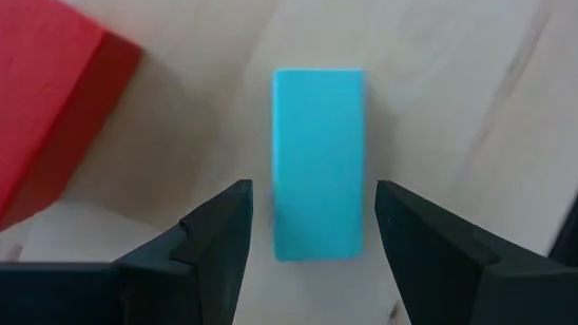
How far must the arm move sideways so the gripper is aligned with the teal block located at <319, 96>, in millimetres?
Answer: left 1
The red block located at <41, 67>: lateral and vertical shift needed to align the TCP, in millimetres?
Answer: left 71 / up 43
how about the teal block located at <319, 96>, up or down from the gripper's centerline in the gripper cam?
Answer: up
